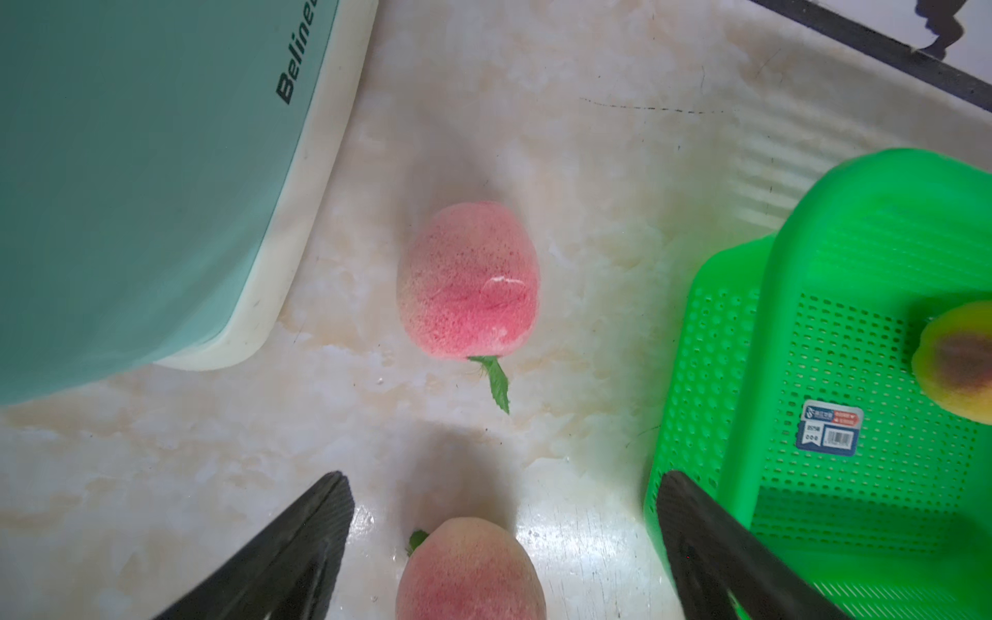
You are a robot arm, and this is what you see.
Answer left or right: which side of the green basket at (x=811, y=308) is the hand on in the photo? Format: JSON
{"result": "left"}
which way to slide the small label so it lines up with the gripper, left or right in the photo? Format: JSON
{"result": "left"}
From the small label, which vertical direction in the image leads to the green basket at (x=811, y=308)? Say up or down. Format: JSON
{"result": "up"}
